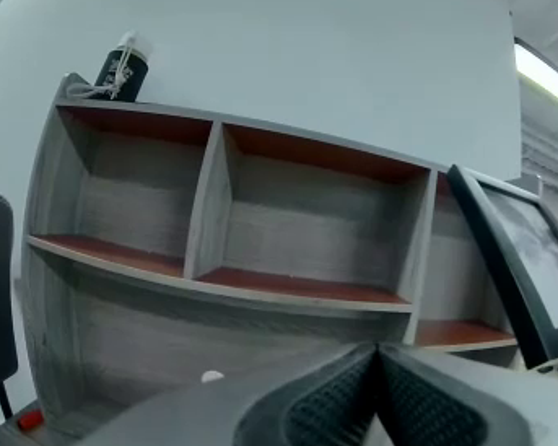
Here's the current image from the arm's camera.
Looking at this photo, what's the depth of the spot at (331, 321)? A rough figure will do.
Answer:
Close to 43 centimeters.
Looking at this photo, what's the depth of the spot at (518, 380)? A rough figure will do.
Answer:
Close to 4 centimeters.
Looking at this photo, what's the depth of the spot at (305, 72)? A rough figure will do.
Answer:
Close to 45 centimeters.
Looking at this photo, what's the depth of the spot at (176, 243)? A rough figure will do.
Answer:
Close to 45 centimeters.
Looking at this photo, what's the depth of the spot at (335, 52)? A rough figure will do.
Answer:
Close to 44 centimeters.
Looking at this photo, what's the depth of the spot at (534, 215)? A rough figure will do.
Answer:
Close to 12 centimeters.
